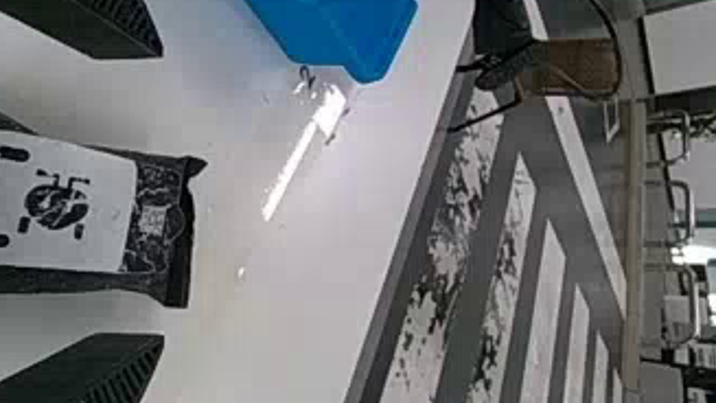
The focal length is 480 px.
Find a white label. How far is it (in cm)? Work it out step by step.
Pixel: (51, 189)
Opposite edges: (34, 266), (58, 144)
Size in pixels = √((58 − 34)² + (266 − 144)²) = 124 px
True size ≈ 5.1 cm
Depth = focal length × true size / size in pixels = 480 × 5.1 / 124 = 19.7 cm
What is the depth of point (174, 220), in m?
0.239
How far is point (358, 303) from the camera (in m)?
0.443
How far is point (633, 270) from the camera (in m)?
6.294
